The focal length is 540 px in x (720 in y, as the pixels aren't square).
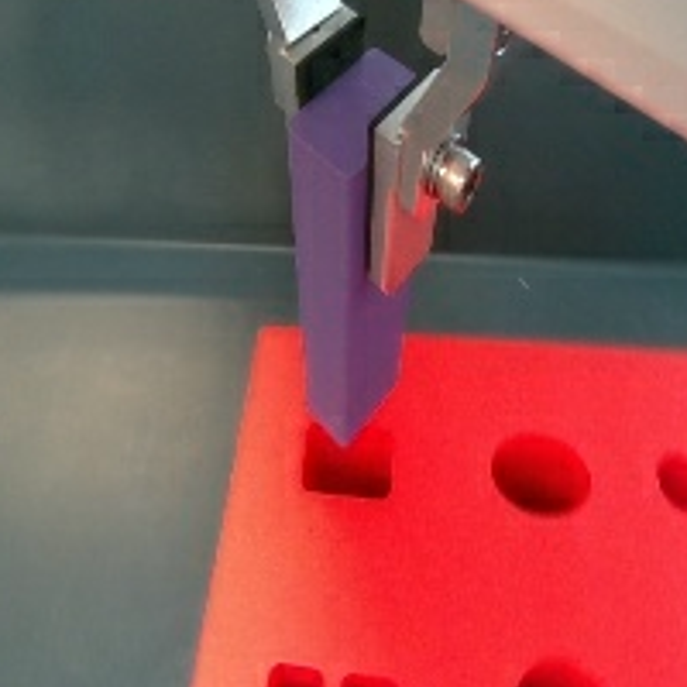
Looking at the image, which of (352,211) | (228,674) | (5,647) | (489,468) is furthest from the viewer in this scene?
(5,647)

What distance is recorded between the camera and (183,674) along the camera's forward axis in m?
0.23

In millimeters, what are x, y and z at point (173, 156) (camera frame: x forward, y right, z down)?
(318, -102, -85)

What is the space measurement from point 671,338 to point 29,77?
379 mm

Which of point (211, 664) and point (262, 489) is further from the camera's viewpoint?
point (262, 489)

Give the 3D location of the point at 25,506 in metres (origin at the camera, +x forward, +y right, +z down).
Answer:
(0.266, -0.161, 0.062)

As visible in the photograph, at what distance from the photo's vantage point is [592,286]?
1.037 ft

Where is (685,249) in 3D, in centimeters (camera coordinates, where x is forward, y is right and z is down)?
(31.5, 20.0, -4.2)

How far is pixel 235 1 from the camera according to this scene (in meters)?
0.27

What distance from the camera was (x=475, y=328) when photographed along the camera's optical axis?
306mm

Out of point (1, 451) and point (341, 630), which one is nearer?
point (341, 630)

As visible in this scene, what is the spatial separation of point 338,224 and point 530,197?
0.21 m

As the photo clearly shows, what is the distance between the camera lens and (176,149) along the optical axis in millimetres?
316

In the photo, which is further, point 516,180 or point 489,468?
point 516,180

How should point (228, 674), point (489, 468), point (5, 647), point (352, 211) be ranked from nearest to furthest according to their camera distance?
point (352, 211) → point (228, 674) → point (489, 468) → point (5, 647)

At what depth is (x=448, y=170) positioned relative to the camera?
0.11m

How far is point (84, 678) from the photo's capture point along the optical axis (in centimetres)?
22.9

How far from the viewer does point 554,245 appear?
323 millimetres

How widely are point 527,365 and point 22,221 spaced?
0.32m

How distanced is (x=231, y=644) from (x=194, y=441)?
10.9 cm

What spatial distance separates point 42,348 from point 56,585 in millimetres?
114

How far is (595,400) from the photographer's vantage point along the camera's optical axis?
0.22 metres

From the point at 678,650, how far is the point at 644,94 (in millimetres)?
168
